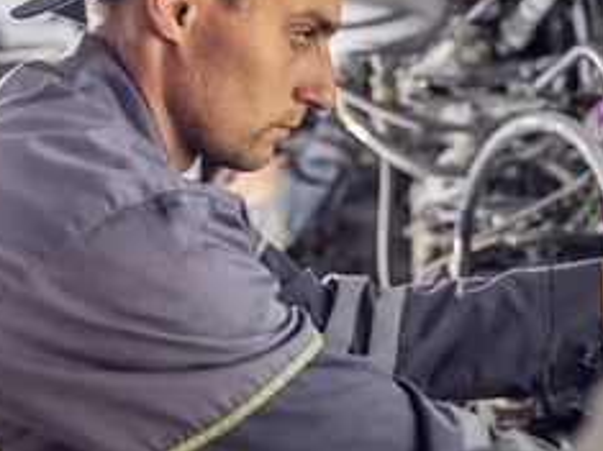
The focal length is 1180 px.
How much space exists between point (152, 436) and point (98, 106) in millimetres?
380

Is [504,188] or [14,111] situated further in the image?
[504,188]

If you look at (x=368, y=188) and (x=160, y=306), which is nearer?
(x=160, y=306)

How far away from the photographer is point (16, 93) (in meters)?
1.23

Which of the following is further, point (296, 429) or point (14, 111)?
point (14, 111)

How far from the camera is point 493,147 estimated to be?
220 centimetres

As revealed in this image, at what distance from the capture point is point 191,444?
3.10 feet

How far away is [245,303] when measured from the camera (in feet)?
3.20

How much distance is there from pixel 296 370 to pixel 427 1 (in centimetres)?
223

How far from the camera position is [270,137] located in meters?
1.39

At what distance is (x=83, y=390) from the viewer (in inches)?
38.4

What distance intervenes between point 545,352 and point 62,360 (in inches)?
26.0

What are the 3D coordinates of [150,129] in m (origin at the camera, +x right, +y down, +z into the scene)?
(-0.16, -0.10, 1.26)

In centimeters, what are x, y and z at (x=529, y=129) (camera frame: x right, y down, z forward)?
(40, -17, 209)

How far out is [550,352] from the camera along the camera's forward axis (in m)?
1.42

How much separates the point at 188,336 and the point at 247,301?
6 centimetres

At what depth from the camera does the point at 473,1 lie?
3262 mm

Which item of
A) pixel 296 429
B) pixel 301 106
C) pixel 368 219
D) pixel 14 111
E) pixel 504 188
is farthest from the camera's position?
pixel 368 219

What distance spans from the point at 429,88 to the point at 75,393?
7.64 ft

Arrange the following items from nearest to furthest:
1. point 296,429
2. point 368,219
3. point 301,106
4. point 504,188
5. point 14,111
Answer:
point 296,429 < point 14,111 < point 301,106 < point 504,188 < point 368,219

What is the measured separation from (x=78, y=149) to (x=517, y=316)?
0.62m

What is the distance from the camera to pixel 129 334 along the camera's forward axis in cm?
96

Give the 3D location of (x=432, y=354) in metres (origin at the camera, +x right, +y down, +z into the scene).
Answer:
(0.16, 0.16, 1.47)
